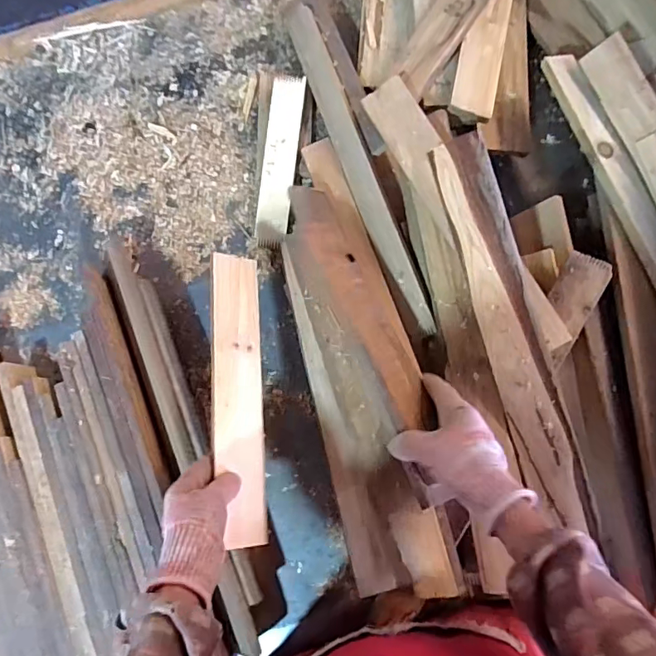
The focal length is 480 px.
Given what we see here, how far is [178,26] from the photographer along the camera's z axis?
768mm

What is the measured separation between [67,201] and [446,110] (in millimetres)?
549

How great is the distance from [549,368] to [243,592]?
0.439 metres

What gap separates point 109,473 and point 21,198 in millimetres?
435

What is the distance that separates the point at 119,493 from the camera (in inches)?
23.06

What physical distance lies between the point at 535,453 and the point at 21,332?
70.2 cm

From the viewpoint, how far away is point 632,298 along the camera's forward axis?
0.533m

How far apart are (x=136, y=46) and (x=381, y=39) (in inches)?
14.68

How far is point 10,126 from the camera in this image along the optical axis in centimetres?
75.3

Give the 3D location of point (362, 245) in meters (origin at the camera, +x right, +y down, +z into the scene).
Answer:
(0.047, -0.108, 0.646)

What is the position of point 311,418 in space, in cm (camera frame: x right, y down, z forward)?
(-2.2, 12.6, 66.1)

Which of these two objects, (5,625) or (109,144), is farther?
(109,144)

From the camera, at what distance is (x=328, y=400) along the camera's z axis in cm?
60.7

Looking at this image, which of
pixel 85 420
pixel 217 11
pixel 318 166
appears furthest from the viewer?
pixel 217 11

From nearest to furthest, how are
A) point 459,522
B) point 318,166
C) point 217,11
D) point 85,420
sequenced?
point 459,522, point 85,420, point 318,166, point 217,11

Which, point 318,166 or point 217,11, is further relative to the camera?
point 217,11

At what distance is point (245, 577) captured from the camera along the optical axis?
1.881ft

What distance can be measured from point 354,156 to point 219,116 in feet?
0.755

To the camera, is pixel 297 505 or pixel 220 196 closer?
pixel 297 505

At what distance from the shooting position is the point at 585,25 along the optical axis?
0.707 metres

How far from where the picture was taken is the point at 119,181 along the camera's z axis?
28.85 inches

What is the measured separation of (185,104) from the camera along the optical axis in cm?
75.0

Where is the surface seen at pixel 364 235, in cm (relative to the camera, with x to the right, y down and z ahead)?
(4.9, -12.1, 65.2)
